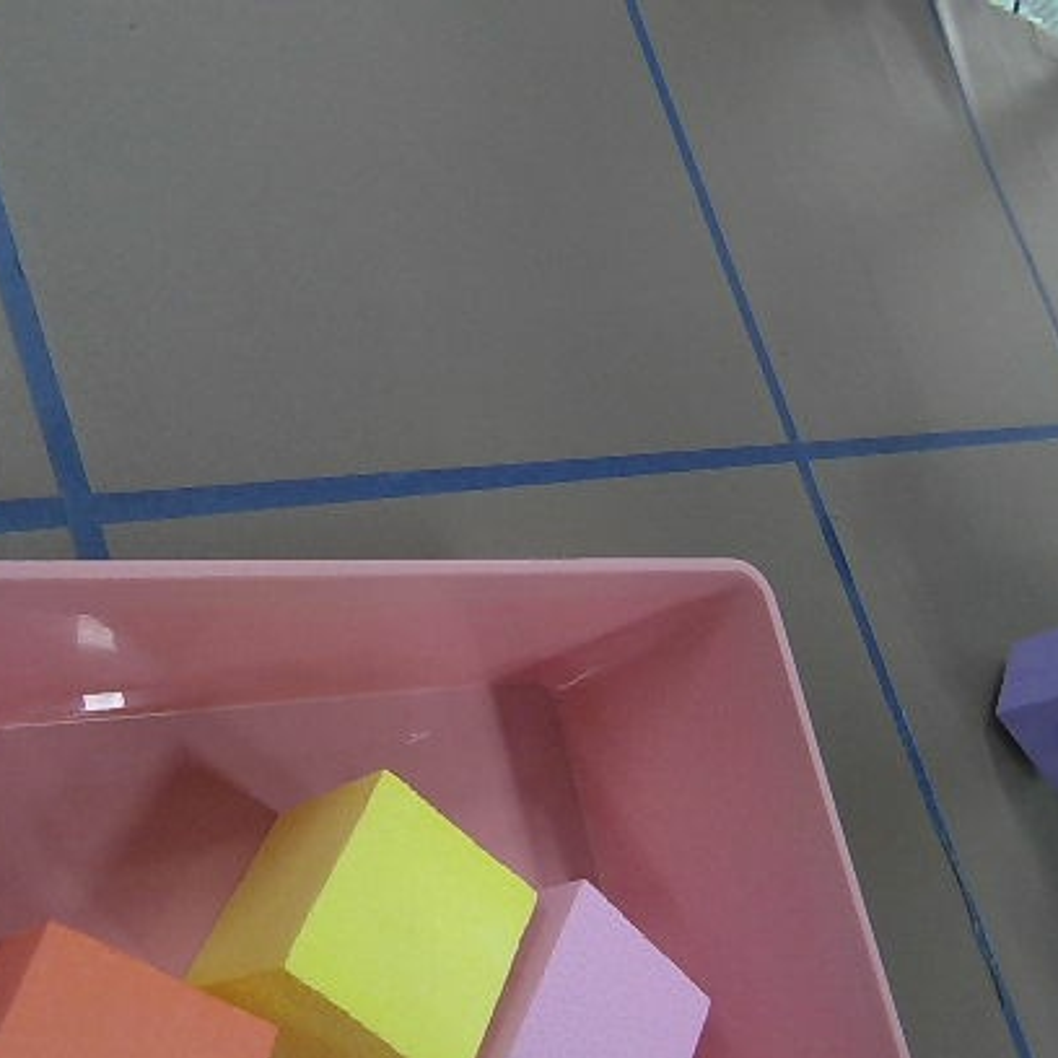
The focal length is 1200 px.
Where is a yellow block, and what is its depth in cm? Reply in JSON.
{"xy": [372, 927], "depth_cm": 31.0}
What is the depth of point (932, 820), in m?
0.596
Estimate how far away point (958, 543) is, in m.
0.699
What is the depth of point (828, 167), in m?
0.744
